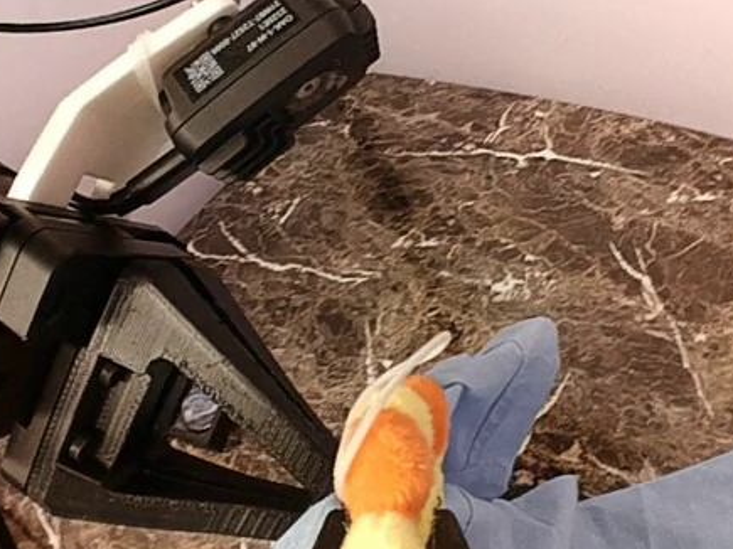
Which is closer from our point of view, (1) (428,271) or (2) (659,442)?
(2) (659,442)

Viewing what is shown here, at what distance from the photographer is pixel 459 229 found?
1.688ft

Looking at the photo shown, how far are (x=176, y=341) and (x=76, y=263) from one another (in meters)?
0.03

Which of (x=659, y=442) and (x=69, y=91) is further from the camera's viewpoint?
(x=69, y=91)

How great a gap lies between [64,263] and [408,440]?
66mm

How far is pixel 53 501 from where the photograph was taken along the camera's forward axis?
115 mm

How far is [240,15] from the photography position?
119 millimetres

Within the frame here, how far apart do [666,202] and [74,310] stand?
0.47 meters

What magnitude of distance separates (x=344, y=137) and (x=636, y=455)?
0.49 metres

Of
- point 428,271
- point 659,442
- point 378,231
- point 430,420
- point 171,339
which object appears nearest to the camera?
point 430,420

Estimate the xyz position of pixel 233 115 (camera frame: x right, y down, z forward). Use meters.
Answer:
(-0.029, -0.034, 0.119)

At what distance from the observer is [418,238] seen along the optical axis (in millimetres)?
525

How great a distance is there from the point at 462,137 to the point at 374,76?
216 millimetres

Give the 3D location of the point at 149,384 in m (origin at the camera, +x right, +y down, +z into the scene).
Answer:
(-0.048, 0.025, 0.121)

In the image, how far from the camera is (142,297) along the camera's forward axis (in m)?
0.11

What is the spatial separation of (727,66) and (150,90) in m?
0.50

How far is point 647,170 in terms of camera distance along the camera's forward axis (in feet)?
1.56

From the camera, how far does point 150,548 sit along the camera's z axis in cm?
40.9

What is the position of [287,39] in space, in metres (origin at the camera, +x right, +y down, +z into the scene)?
(-0.018, -0.051, 0.117)

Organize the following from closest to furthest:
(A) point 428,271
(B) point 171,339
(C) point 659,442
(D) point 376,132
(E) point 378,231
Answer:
(B) point 171,339 < (C) point 659,442 < (A) point 428,271 < (E) point 378,231 < (D) point 376,132

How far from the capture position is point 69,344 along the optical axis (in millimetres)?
113

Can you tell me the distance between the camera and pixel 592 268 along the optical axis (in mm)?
435

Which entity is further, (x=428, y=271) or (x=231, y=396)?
(x=428, y=271)
